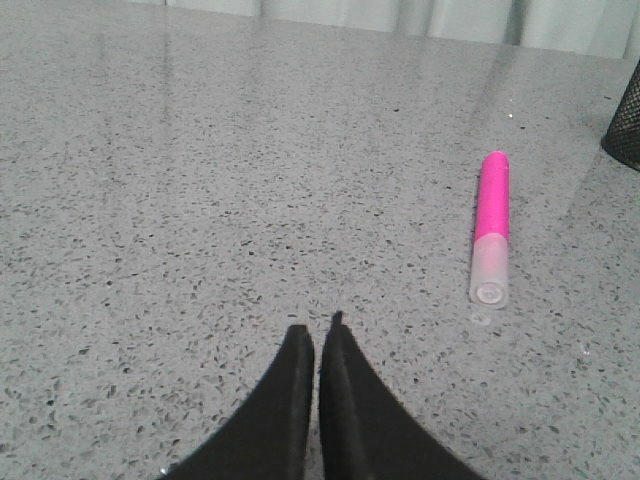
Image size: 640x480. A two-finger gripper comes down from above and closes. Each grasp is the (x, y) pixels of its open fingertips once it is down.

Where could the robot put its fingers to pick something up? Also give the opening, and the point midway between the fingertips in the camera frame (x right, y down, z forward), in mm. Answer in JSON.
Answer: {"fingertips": [[455, 205], [526, 223]], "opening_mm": 37, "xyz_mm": [91, -3, 264]}

